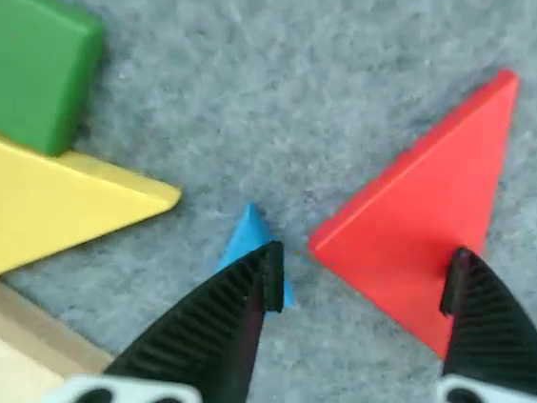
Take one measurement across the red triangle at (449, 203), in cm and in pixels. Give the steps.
Physical size ≈ 6.2 cm
Endpoints: (373, 301), (506, 132)
Apparent size = √((506 - 373)² + (301 - 132)²) = 215 px
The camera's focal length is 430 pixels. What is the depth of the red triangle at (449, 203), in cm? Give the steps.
Distance = focal length × physical size / apparent size = 430 × 6.2 / 215 = 12.4 cm
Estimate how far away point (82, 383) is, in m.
0.071
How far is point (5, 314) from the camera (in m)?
0.135
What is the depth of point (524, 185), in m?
0.120
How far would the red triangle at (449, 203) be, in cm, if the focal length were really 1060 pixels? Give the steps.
Distance = focal length × physical size / apparent size = 1060 × 6.2 / 215 = 30.6 cm
